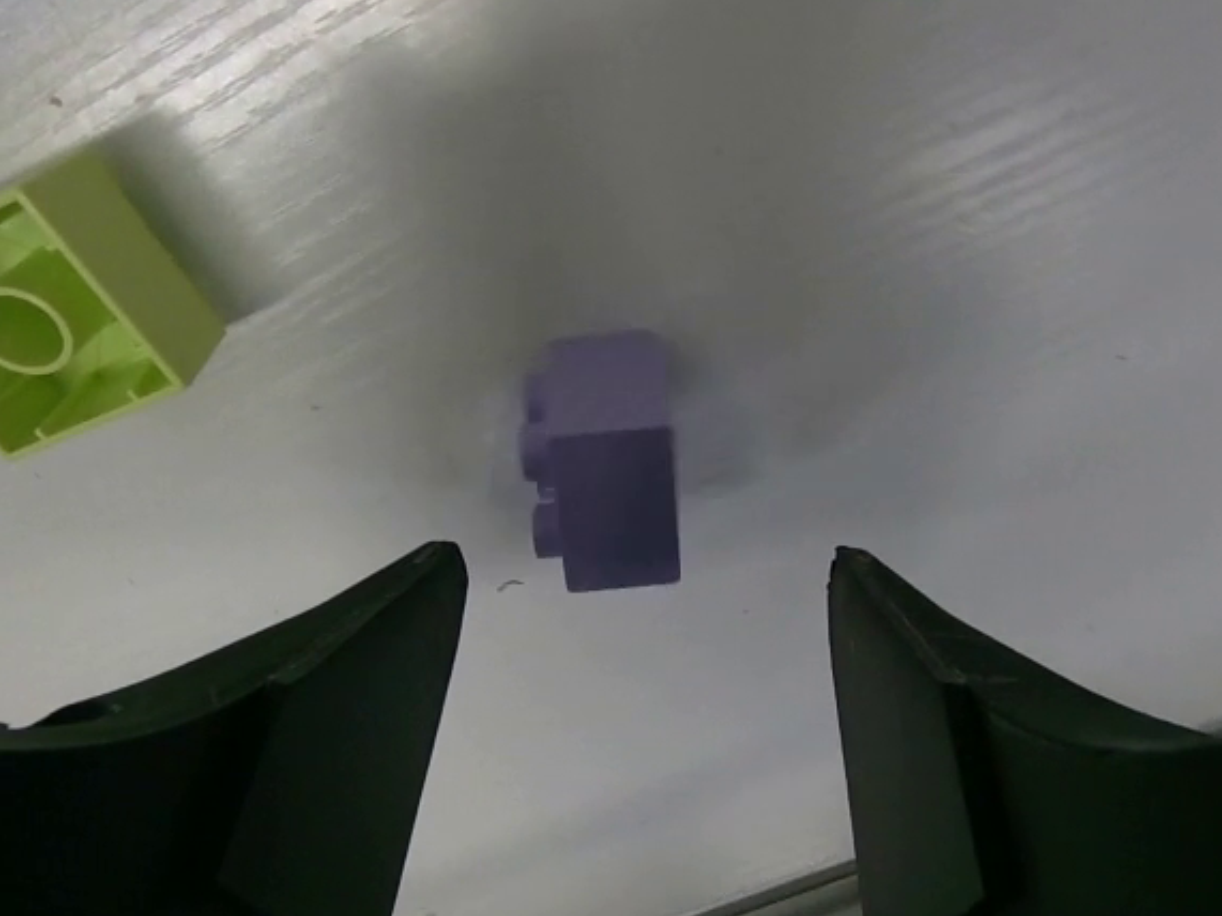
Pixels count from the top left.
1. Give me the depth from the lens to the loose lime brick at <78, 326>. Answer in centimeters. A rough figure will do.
About 12 centimeters.
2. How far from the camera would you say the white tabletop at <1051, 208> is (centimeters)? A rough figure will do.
About 14 centimeters.
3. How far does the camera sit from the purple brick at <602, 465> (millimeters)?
About 128 millimeters.
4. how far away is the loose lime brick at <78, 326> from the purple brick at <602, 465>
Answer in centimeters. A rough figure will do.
About 8 centimeters.
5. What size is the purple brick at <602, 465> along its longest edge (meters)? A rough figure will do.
About 0.04 meters.
